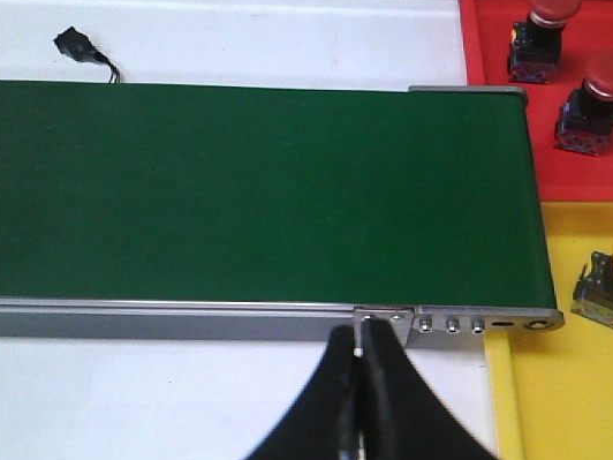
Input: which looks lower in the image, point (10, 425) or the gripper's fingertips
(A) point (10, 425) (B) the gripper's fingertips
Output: A
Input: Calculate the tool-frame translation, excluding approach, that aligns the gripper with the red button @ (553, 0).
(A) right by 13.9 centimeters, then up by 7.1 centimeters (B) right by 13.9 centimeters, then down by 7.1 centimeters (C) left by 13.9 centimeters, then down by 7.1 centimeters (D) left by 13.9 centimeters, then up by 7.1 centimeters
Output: A
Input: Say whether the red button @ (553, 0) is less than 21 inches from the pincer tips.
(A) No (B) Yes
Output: B
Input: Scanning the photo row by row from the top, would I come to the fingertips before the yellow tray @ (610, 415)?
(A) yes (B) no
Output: A
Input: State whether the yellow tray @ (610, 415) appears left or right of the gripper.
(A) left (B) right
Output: B
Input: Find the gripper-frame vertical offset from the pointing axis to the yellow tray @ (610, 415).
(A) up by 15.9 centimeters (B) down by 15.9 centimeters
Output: B
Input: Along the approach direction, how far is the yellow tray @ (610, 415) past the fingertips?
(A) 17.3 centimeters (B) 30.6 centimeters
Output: A
